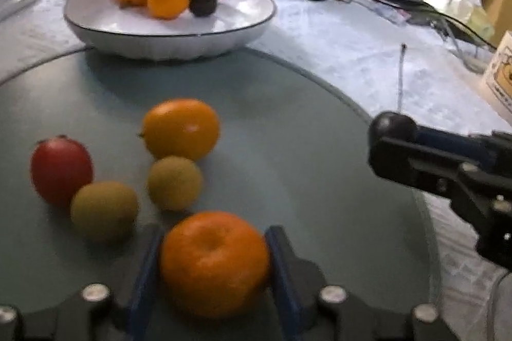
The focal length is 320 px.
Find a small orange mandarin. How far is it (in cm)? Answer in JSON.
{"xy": [215, 259], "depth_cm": 9.3}
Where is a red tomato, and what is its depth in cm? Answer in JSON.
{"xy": [60, 162], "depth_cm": 12.2}
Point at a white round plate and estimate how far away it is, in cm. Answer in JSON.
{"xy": [135, 41], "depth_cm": 18.2}
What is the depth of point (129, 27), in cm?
24.1
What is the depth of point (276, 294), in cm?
9.2
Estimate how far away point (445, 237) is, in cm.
14.3
